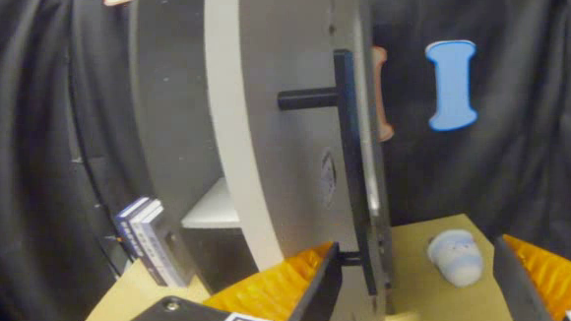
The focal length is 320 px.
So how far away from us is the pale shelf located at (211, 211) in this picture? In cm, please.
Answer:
Around 60.5 cm
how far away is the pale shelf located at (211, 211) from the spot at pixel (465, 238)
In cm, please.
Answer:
Around 48.2 cm
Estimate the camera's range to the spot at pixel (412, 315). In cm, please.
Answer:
Around 59.2 cm
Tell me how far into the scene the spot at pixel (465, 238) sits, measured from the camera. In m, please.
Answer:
Around 0.527 m
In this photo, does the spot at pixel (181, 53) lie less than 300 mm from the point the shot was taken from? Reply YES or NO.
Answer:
NO
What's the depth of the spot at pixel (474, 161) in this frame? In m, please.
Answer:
Around 0.772 m
